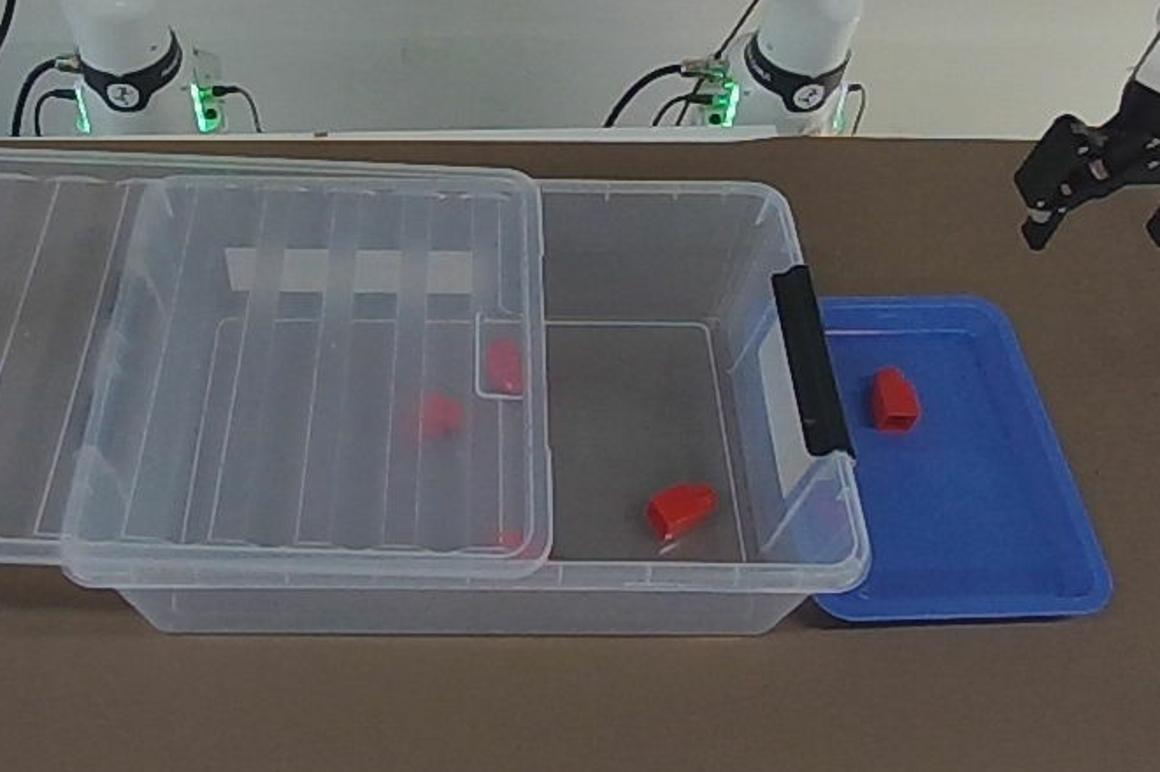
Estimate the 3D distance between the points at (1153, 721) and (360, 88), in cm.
155.3
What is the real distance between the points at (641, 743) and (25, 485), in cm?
51.2
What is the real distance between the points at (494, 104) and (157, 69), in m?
0.874
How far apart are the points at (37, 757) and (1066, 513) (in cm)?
89.3
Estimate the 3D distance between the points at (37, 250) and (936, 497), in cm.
82.3
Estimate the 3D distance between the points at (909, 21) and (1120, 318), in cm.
97.9
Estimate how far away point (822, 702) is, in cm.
87.9
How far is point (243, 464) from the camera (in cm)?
79.2
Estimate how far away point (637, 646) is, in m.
0.902
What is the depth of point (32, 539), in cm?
75.2
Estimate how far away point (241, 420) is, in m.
0.818
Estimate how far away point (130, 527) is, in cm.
76.0
